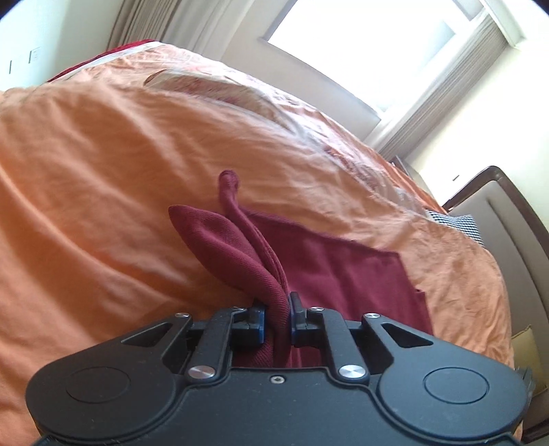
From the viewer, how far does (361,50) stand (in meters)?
1.947

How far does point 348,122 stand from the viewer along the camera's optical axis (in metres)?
2.467

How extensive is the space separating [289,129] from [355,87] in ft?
7.831

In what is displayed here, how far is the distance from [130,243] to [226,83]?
1.188 ft

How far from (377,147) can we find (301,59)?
1.178 metres

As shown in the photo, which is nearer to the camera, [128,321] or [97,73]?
[128,321]

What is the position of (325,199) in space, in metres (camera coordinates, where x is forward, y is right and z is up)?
(0.410, 0.074, 0.065)

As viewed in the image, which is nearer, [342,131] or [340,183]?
[340,183]

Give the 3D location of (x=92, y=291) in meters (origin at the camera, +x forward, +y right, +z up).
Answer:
(0.170, -0.155, -0.043)

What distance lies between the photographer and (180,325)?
8.6 centimetres

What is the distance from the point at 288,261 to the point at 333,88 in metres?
2.486

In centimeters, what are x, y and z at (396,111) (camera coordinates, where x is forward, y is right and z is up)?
(222.6, 119.4, 131.3)

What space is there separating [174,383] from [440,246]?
2.677ft

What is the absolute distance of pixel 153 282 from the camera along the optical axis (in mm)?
214

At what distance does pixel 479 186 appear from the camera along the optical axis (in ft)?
4.847

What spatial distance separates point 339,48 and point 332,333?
269.2cm

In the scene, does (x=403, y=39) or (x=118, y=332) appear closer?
(x=118, y=332)

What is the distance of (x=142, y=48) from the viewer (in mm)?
733

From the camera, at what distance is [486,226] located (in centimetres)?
132.0

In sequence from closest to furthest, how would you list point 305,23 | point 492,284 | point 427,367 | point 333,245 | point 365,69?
1. point 427,367
2. point 333,245
3. point 492,284
4. point 305,23
5. point 365,69

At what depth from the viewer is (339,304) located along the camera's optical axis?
1.016 ft

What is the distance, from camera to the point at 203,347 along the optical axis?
2.84 inches

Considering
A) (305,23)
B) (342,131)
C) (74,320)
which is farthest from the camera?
(305,23)
